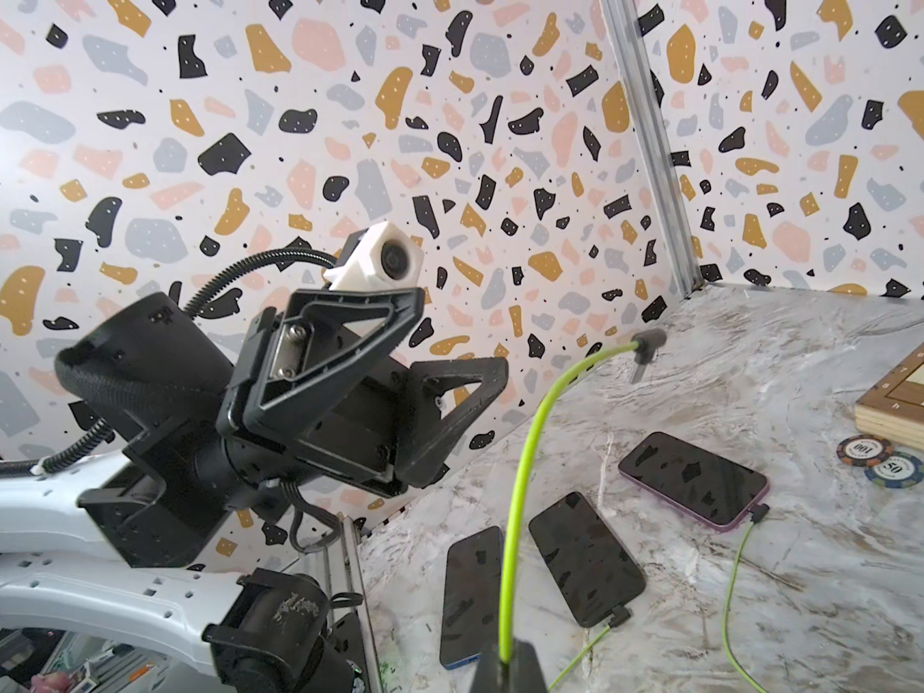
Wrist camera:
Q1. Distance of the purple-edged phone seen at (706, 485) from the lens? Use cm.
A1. 45.3 cm, roughly.

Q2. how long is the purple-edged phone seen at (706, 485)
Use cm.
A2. Maybe 13.9 cm.

